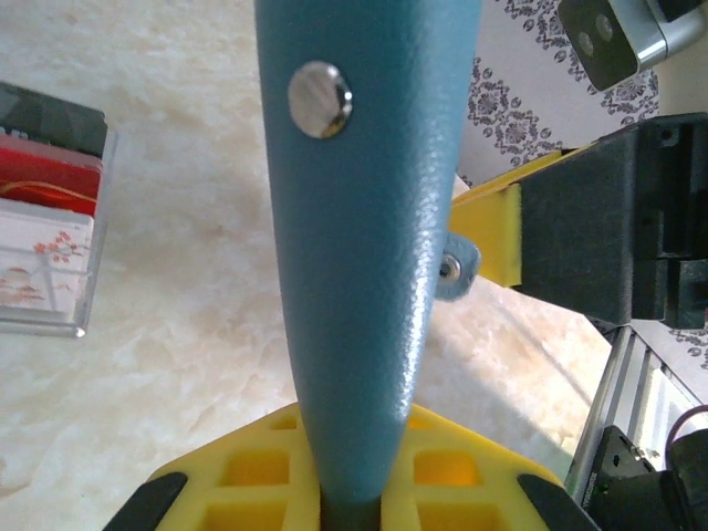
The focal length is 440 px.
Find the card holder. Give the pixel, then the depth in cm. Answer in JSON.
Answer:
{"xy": [47, 238], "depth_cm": 23.5}

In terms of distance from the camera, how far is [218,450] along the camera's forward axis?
69mm

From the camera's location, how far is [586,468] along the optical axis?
1.361 ft

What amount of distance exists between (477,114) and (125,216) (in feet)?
1.711

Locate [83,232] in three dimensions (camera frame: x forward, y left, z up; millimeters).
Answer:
(240, 147, 20)

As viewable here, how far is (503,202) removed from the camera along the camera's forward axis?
138 millimetres

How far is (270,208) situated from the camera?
15.67 inches

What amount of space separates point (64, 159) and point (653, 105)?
61.0cm

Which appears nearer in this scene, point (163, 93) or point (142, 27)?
point (163, 93)

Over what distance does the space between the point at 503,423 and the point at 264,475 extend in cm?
37.7

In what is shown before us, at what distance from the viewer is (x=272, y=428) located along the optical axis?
0.078 m

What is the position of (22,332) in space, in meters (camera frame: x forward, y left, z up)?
(0.246, 0.185, -0.036)

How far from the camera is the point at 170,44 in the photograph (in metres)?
0.457

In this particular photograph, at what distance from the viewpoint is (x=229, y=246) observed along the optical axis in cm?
35.3

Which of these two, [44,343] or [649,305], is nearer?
[649,305]

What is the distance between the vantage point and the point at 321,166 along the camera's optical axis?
0.044 meters

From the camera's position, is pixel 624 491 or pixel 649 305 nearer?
pixel 649 305

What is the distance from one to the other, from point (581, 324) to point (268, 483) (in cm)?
58.7

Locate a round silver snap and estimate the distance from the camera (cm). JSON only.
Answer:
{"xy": [320, 100], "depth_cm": 4.2}
